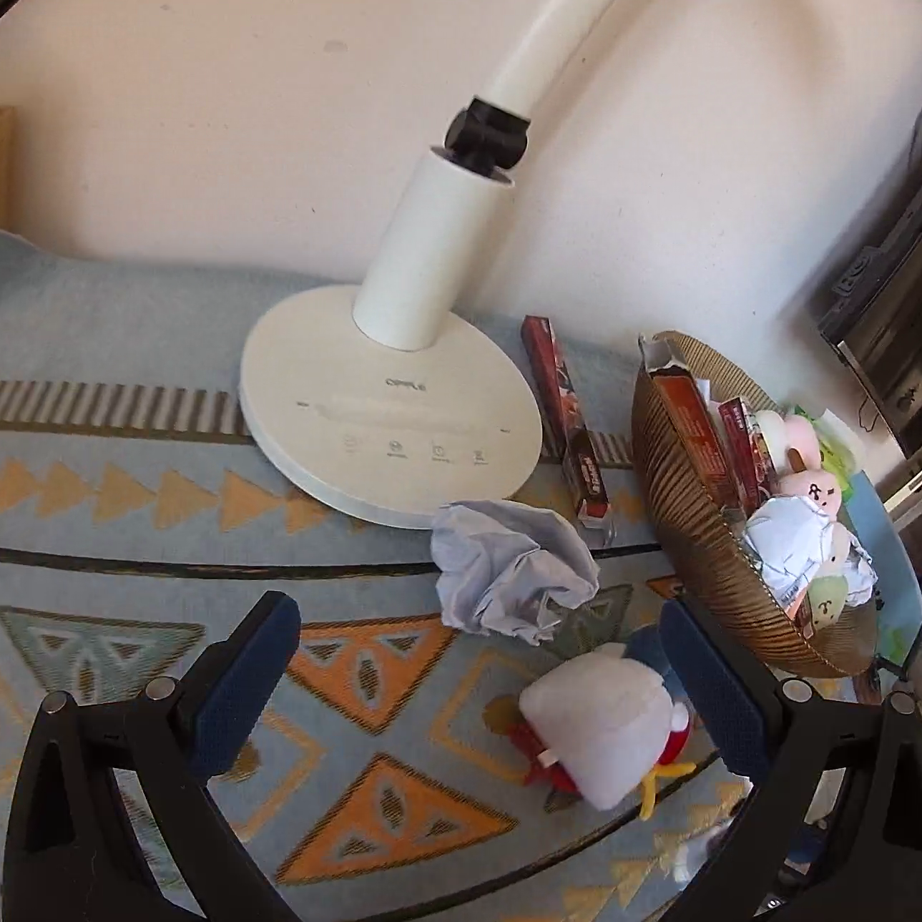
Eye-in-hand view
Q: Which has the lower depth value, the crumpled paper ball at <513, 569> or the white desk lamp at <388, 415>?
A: crumpled paper ball
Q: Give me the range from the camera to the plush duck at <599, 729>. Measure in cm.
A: 12
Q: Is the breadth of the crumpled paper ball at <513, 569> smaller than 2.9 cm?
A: no
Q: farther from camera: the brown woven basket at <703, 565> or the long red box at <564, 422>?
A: long red box
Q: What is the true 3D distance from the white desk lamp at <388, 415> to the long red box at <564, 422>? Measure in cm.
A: 10
